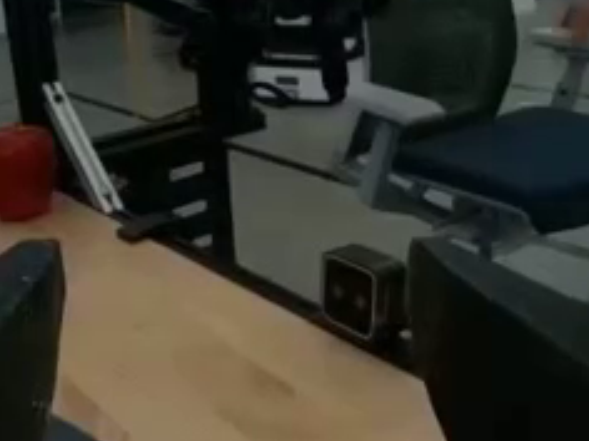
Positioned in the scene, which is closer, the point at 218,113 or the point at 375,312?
the point at 375,312

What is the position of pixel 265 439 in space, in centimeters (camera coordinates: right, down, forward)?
(-1.6, 11.2, 43.0)

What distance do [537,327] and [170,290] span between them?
0.522 meters

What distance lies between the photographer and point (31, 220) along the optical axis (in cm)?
73.2

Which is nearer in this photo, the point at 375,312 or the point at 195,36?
the point at 375,312

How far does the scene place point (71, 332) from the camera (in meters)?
0.534

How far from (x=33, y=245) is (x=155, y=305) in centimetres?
48.0

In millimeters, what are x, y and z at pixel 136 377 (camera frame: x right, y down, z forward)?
(-95, 93, 485)

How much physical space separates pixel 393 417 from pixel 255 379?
3.21 inches

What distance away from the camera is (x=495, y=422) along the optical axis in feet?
0.298

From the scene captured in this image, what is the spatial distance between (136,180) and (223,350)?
40.6cm

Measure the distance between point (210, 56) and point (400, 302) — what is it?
52.0 cm

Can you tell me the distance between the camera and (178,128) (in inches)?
36.53

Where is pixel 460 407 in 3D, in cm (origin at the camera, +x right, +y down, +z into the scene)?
(1.8, 2.1, 9.8)

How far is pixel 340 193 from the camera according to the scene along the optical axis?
3079mm

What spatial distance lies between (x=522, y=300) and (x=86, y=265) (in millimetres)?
575

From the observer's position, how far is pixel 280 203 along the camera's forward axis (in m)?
3.014

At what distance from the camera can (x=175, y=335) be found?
0.529 meters

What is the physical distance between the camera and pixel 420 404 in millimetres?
458

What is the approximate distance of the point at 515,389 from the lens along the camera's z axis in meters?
0.087
